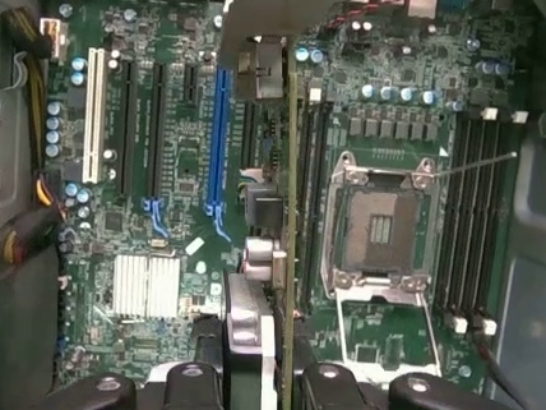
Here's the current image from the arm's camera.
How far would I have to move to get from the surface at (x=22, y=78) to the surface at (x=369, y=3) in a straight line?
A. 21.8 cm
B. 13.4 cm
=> A. 21.8 cm
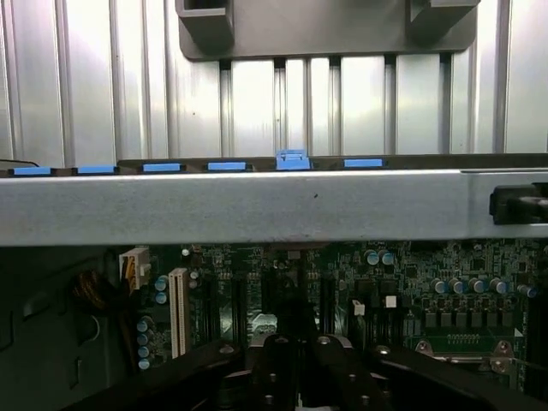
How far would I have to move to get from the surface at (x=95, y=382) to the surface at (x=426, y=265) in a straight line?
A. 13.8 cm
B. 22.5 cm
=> B. 22.5 cm
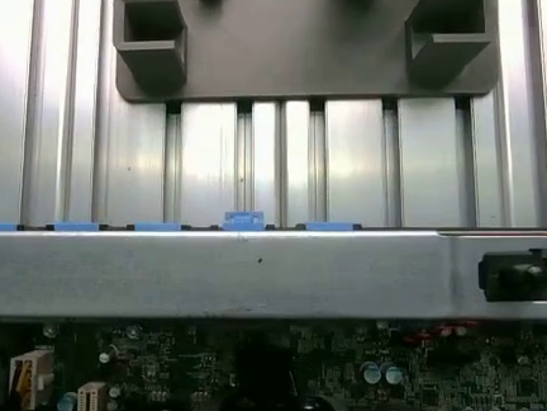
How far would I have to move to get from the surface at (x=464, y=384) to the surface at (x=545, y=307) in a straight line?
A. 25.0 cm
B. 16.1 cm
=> B. 16.1 cm
